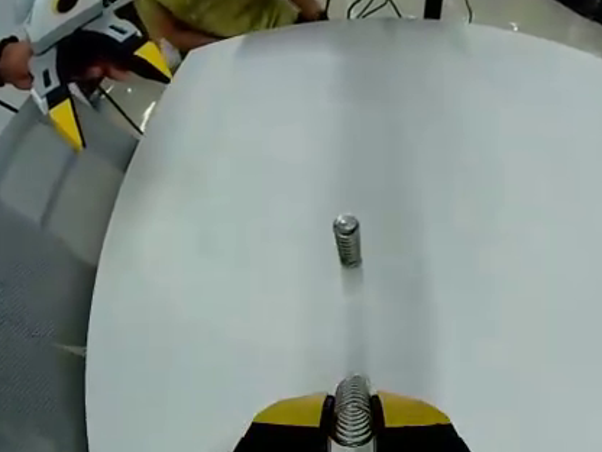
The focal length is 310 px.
**Measure the spring at (x=352, y=410) to point (x=543, y=106), straight line. Round it. Tell me briefly.**
Measured point to point, the spring at (x=352, y=410) and point (x=543, y=106) are 16 inches apart.

**what's the real distance point (x=324, y=51) to point (x=514, y=294)
Round it. Tell me briefly.**
The estimated distance from point (x=514, y=294) to point (x=324, y=51) is 15 inches.

**Which is the far one, point (x=164, y=96) or point (x=424, y=415)? Tell me briefly.**
When point (x=164, y=96) and point (x=424, y=415) are compared by camera distance, the farther is point (x=164, y=96).

**From this vantage point, how far off is the spring at (x=352, y=410)? Round it. Tell me briefly.**
Looking through the camera, the spring at (x=352, y=410) is about 4 inches away.

**Where along the depth axis is point (x=223, y=89), counting from the camera? Round it. Tell me briefly.**
From the viewpoint of this photo, point (x=223, y=89) is 15 inches away.

**I need to know if point (x=514, y=294) is closer than 10 inches to the camera.**
yep

